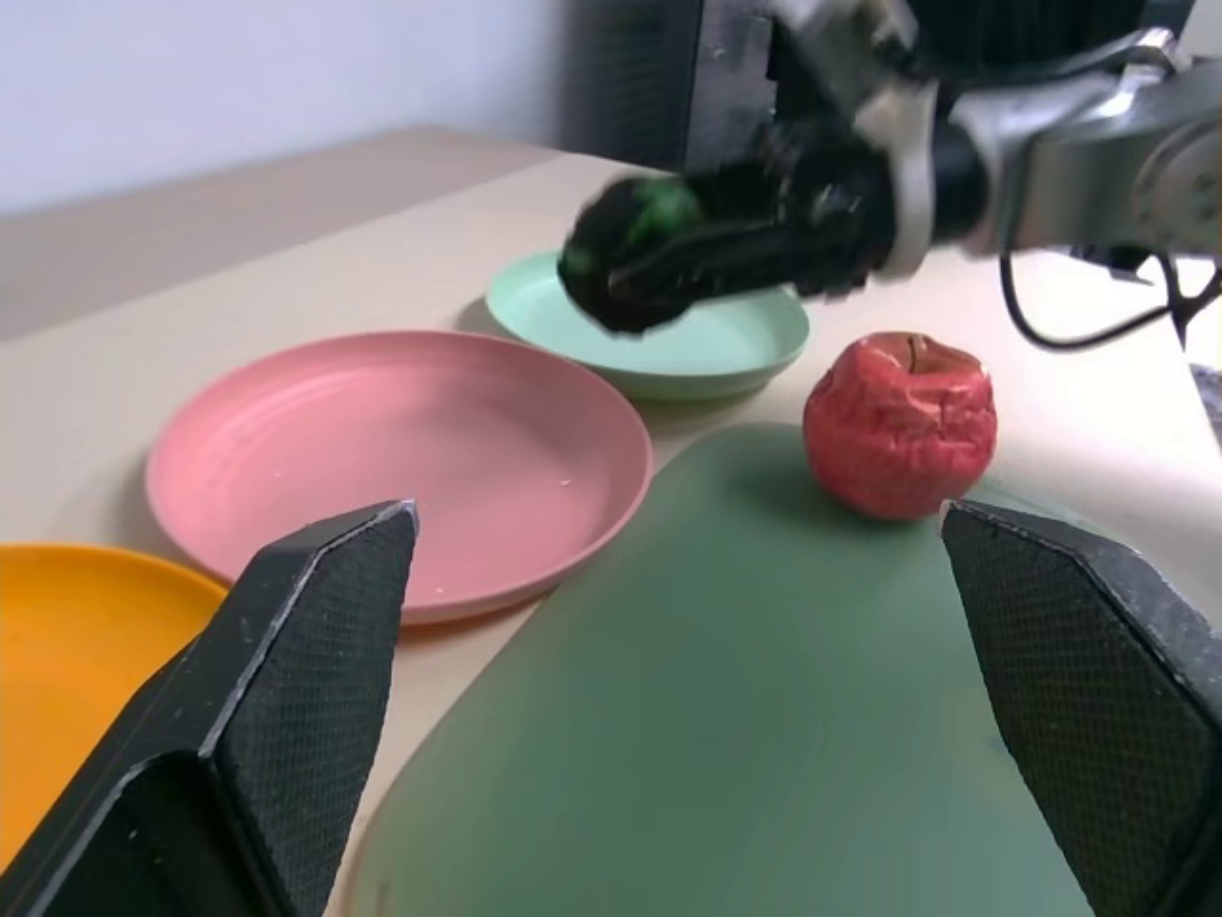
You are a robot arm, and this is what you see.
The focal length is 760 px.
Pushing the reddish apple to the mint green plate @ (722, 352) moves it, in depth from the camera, farther
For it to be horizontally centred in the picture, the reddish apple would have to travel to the left.
